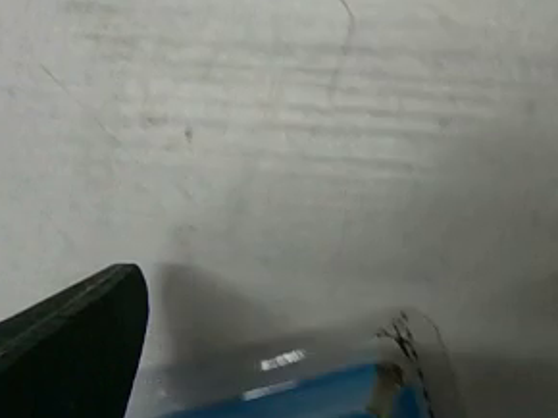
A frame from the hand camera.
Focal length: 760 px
### what depth is pixel 453,130 at
No need to be exact.
about 15 centimetres

### How far does pixel 414,295 lie from the point of view of this shot? No need to be exact.
about 15 centimetres

### the depth at pixel 35,29? No need to be exact.
about 17 centimetres

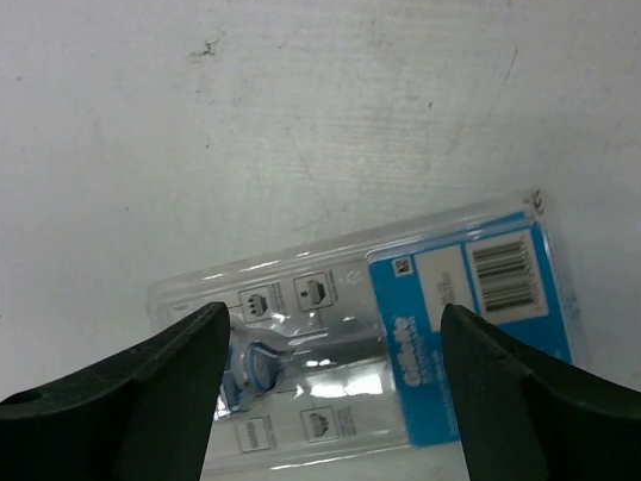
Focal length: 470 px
### what depth is pixel 241,64 at
No need to be exact.
about 22 centimetres

### How far does pixel 389,230 lie from the point of view of this shot? No need to be exact.
about 21 centimetres

### the depth at pixel 522,13? No need to be exact.
about 19 centimetres

